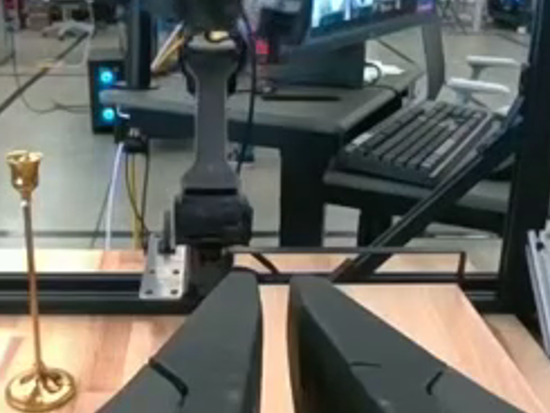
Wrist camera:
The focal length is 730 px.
When the point at (398, 191) and the point at (50, 364) are compared by distance to the camera, the closer is the point at (50, 364).
Looking through the camera, the point at (456, 135) is about 105.1 cm away.
The z-distance from the camera to the point at (306, 77) is 112.7 cm.
Of the two, the point at (344, 380) and the point at (459, 227), the farther is the point at (459, 227).
The distance between the lens and the point at (497, 279) is 77.0 cm.
